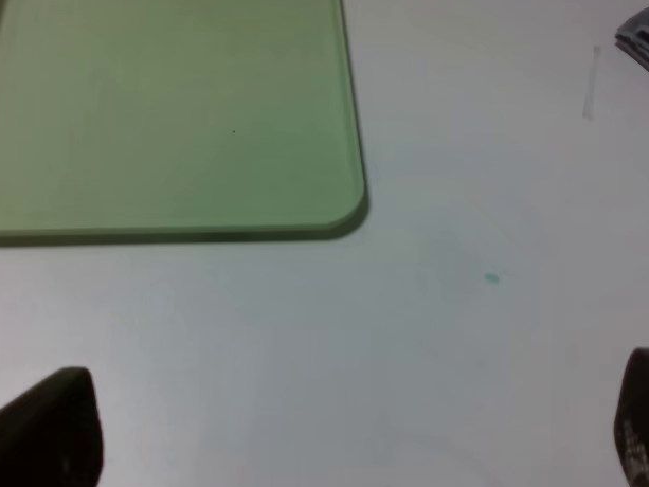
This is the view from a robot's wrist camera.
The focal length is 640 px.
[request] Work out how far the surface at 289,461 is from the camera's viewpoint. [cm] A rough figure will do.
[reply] 35 centimeters.
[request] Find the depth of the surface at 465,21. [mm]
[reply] 546 millimeters.
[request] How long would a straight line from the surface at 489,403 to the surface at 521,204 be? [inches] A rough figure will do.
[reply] 6 inches.
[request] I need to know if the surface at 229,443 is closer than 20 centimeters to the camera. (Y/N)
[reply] N.
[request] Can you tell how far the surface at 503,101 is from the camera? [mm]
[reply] 501 millimeters.
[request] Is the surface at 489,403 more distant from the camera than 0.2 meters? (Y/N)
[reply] Y.
